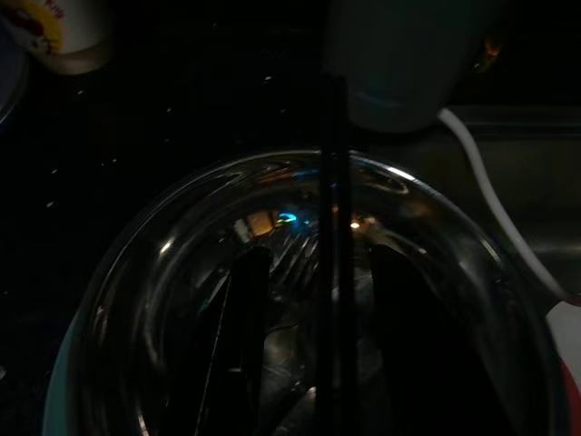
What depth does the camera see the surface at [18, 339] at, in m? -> The camera is 0.207 metres from the surface at [18, 339].
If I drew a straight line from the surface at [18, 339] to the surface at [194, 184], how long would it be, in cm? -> Approximately 14.8 centimetres.
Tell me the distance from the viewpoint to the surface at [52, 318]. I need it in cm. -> Somewhere near 21.5 centimetres.
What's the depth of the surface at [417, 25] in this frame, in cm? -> 21.8 centimetres or so.
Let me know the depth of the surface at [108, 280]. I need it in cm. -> Looks like 13.4 centimetres.
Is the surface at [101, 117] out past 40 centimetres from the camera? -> No.
